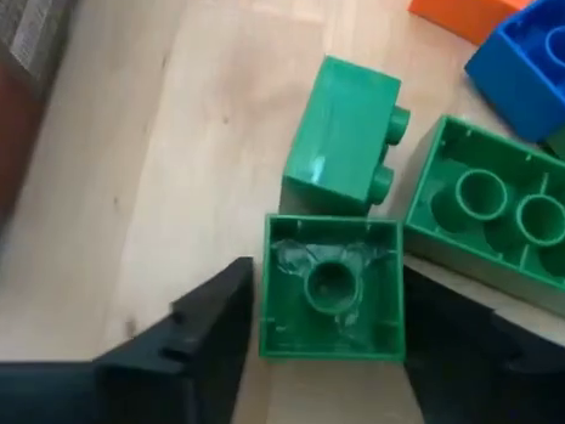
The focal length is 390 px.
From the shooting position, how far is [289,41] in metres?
0.126

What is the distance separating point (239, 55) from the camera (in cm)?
12.5

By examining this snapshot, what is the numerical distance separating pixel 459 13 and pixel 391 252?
0.087 meters

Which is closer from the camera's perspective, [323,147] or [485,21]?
[323,147]

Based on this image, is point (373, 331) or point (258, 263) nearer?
point (373, 331)

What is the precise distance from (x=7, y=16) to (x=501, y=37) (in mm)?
127

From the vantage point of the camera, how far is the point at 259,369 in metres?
0.105

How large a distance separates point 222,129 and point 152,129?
0.021 m

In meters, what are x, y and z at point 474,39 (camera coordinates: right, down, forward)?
(0.063, -0.056, 0.127)

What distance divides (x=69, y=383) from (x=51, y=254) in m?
0.086

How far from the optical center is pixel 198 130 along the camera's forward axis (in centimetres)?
11.9

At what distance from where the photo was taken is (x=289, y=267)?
0.306 ft

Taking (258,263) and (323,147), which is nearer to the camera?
(323,147)

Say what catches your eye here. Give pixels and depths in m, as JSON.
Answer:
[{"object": "small green block", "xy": [331, 300], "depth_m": 0.090}]

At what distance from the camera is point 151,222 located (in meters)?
0.112

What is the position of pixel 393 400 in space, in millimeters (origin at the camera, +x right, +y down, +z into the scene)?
(29, 50, 104)

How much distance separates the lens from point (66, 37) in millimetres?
120

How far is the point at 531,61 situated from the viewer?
0.109 metres
